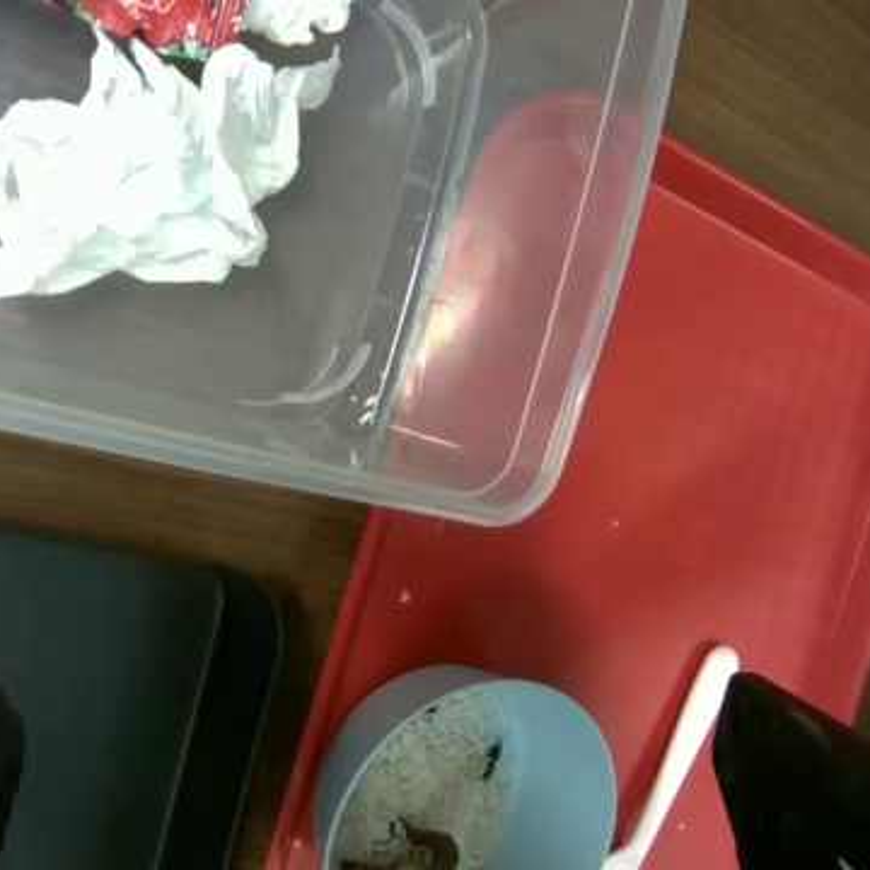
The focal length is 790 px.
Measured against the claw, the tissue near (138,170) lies left.
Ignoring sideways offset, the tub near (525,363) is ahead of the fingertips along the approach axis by one hundred twenty-five millimetres.
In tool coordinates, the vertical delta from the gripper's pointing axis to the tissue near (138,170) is forty-four millimetres up.
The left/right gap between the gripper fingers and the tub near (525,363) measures forty-one millimetres right.
